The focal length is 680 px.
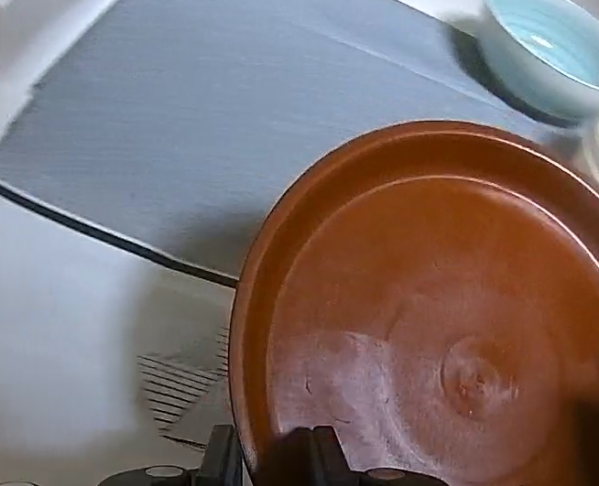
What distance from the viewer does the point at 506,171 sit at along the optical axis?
20.2 centimetres

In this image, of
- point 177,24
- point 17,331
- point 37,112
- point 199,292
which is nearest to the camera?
point 17,331

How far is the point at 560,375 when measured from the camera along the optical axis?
0.190 meters

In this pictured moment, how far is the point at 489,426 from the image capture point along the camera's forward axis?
0.178m

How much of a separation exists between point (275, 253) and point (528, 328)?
8.0 centimetres

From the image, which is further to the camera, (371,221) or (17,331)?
(17,331)

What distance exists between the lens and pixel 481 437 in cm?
17.6

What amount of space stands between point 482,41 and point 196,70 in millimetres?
198

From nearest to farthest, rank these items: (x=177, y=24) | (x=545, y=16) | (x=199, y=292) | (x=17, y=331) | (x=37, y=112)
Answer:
(x=17, y=331), (x=199, y=292), (x=37, y=112), (x=177, y=24), (x=545, y=16)

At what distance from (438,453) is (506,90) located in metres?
0.343

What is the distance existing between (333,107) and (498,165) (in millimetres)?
186

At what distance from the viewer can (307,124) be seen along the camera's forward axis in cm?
35.9

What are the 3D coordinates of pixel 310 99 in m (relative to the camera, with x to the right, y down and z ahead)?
(0.006, -0.080, 0.373)

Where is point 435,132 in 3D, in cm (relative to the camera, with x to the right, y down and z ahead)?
(3.9, -3.2, 19.2)

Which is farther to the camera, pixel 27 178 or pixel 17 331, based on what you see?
pixel 27 178

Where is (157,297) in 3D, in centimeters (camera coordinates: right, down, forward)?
(-5.5, 2.1, 26.0)

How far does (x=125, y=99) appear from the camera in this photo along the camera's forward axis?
32.4cm

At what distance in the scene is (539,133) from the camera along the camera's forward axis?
0.427m

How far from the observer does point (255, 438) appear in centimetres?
14.9

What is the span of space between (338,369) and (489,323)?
4.9 centimetres

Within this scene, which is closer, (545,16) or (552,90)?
(552,90)

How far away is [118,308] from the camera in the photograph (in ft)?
0.820
